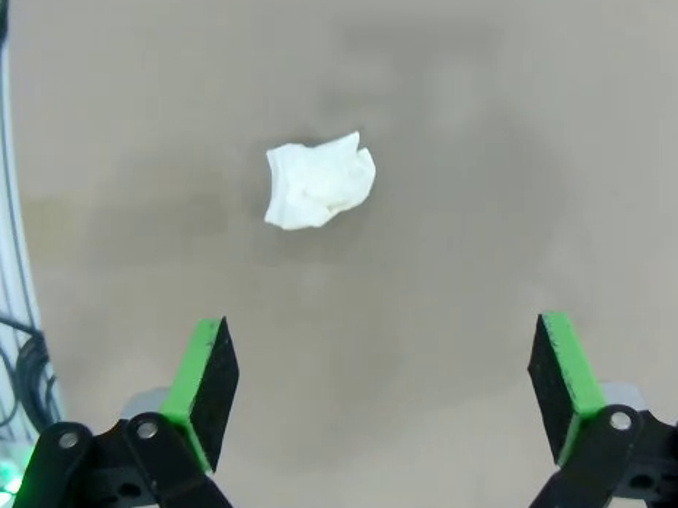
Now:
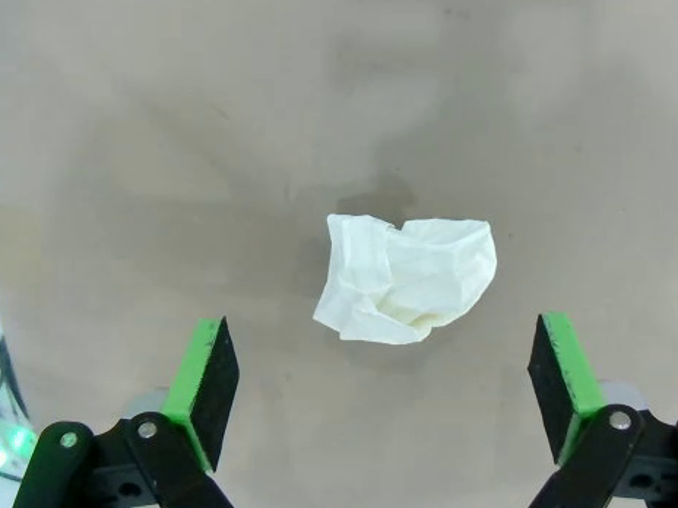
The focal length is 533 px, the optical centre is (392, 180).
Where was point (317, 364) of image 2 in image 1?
[274, 268]
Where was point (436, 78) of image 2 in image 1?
[324, 63]
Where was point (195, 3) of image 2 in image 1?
[174, 38]
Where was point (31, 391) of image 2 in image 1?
[60, 352]
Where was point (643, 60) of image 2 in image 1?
[451, 31]
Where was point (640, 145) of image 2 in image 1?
[460, 83]
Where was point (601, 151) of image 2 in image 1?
[434, 91]
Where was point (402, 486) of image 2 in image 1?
[351, 369]
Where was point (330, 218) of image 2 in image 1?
[269, 152]
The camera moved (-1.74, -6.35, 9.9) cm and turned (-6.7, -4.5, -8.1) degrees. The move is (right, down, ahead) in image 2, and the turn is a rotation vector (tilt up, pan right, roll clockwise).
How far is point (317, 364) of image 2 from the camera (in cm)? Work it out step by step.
Same point in image 1: (274, 268)
Lens distortion: too large to triangulate
Depth ~ 19.4 cm
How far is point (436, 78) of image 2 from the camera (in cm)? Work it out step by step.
Same point in image 1: (324, 63)
Lens distortion: small
Without the rotation = (324, 63) rotated by (6.7, 4.5, 8.1) degrees = (387, -9)
Parallax in y = -9 - 78 = -87 px
Pixels from centre = -9 - 180 = -189 px
Depth = (focal length * move down - pixels from centre * move ahead) / parallax = (533 * (-6.35) - (-189) * 9.9) / (-87) = (-3384.55 - (-1871.1)) / (-87) = -1513.45 / (-87) = 17.4 cm
